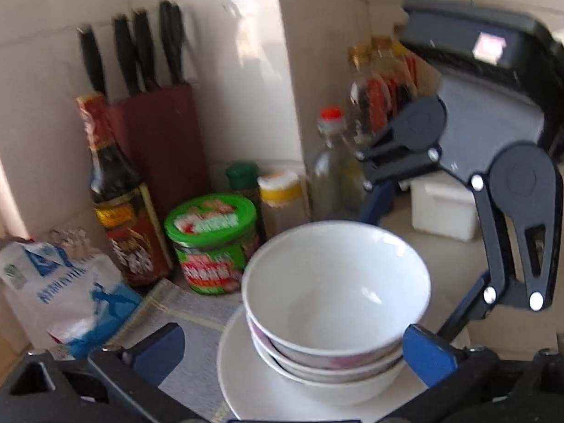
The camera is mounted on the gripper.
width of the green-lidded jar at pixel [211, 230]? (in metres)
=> Around 0.092 m.
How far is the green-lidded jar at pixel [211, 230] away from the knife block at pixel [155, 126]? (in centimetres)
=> Around 14.9 cm.
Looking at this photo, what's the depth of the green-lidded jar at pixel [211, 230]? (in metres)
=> Around 0.351 m.
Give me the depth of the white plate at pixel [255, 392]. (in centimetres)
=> Around 23.0 cm.
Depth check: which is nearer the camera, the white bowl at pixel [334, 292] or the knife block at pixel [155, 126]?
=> The white bowl.
